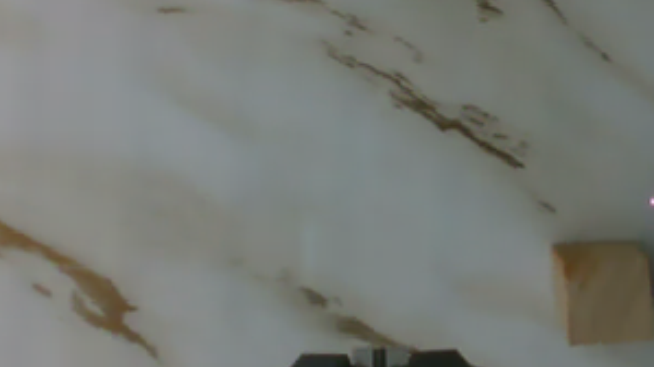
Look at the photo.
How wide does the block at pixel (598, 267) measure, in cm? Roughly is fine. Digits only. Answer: 3
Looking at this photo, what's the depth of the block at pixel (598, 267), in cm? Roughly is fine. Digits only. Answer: 36
